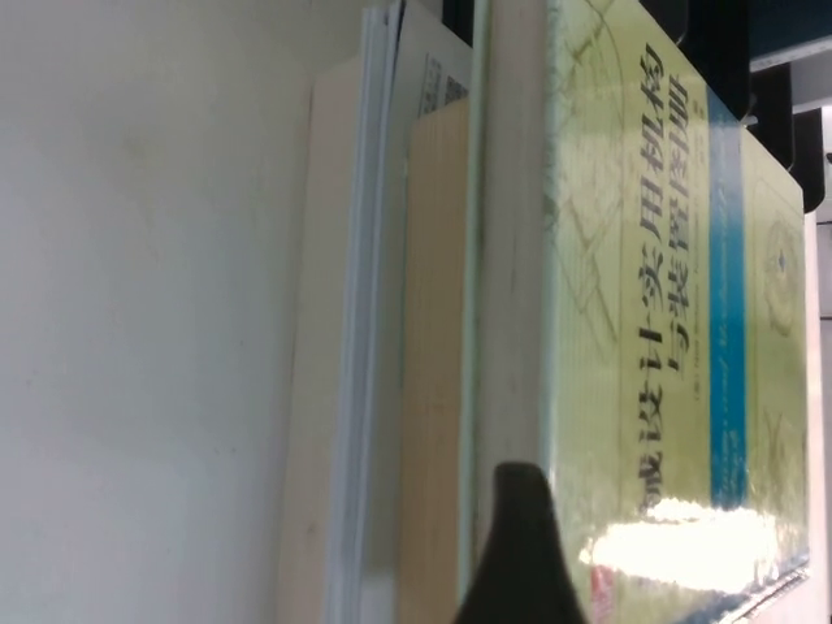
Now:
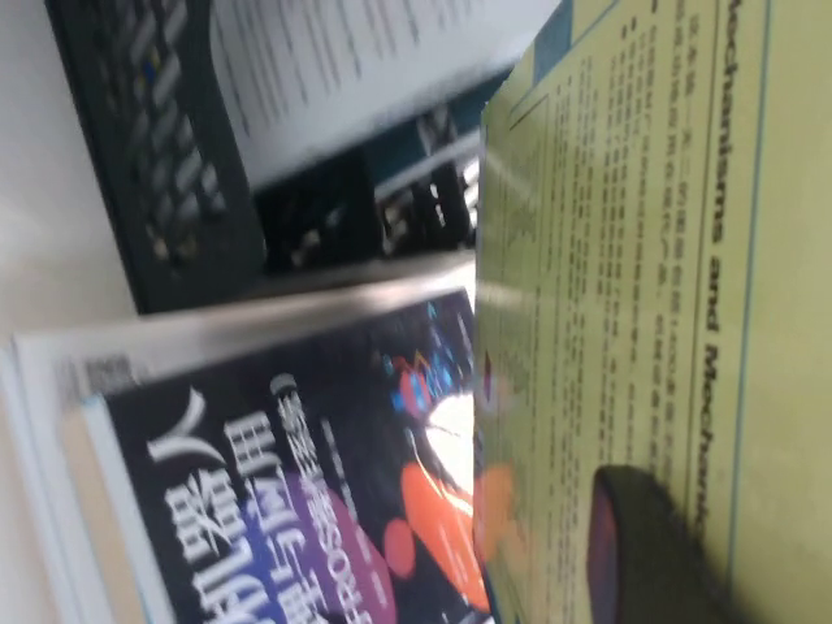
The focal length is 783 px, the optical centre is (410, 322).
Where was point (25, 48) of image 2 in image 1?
out of view
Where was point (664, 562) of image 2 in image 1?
on the gripper
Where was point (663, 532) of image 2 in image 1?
on the gripper
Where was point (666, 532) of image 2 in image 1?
on the gripper
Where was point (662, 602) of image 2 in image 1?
on the gripper
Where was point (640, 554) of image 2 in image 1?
on the gripper
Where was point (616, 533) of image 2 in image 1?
on the gripper
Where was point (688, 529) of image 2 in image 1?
on the gripper
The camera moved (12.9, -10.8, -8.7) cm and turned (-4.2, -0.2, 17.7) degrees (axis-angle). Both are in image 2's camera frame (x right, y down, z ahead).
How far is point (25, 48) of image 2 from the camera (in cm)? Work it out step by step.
Same point in image 1: out of view, so can't triangulate
Depth ≈ 38.8 cm
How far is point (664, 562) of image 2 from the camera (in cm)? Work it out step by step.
Same point in image 1: it moves with the camera, so can't triangulate
Depth ≈ 8.3 cm
